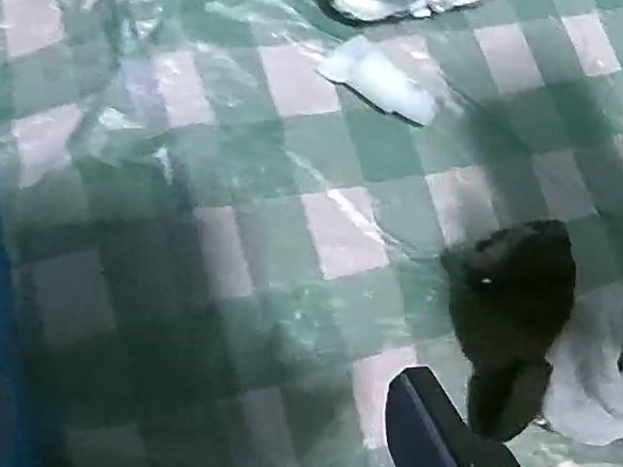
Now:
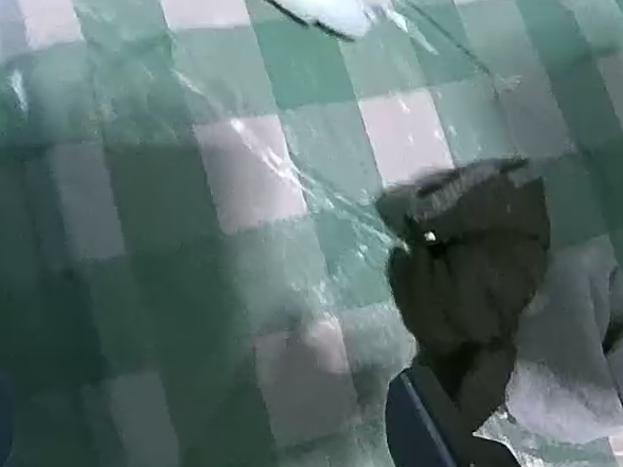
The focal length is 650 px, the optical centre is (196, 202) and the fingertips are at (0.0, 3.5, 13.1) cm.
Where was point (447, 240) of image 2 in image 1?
[498, 283]
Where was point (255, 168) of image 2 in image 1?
[349, 229]
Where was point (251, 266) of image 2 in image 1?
[347, 305]
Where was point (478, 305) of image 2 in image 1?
[523, 333]
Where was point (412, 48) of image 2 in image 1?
[467, 131]
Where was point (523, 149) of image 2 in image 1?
[555, 213]
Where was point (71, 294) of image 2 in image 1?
[210, 326]
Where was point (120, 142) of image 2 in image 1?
[245, 205]
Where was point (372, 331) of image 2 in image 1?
[438, 357]
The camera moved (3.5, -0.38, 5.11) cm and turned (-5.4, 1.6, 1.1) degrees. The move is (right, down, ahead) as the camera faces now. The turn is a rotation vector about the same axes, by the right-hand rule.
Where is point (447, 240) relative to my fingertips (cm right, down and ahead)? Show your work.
In image 1: (498, 283)
Lens distortion: too large to triangulate
Depth ≈ 18.1 cm
Right of the camera ≈ 7.4 cm
Down from the camera ≈ 1.1 cm
From the fingertips = (right, down, depth) - fingertips = (7.4, 1.1, 18.1) - (0.0, 3.5, 13.1) = (7.4, -2.4, 5.0) cm
Between the fingers? no
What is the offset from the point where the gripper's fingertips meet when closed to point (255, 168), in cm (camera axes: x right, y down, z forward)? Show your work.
In image 1: (349, 229)
Lens distortion: small
With the camera's turn undone = (349, 229) rotated by (5.4, -1.6, -1.1) degrees = (330, 165)
Shift in x = 330 - 255 = 75 px
Pixels from centre = 330 - 196 = 134 px
Depth = (focal length * move right - pixels from centre * move ahead) / shift = (650 * 3.5 - 134 * 5.11) / 75 = (2275 - 684.74) / 75 = 1590.26 / 75 = 21.2 cm
Right of the camera = (x - centre x) * depth / focal length = (255 - 196) * 21.2 / 650 = 1.9 cm
Down from the camera = (y - centre y) * depth / focal length = (168 - 202) * 21.2 / 650 = -1.1 cm
From the fingertips = (right, down, depth) - fingertips = (1.9, -1.1, 21.2) - (0.0, 3.5, 13.1) = (1.9, -4.6, 8.1) cm
Between the fingers? no
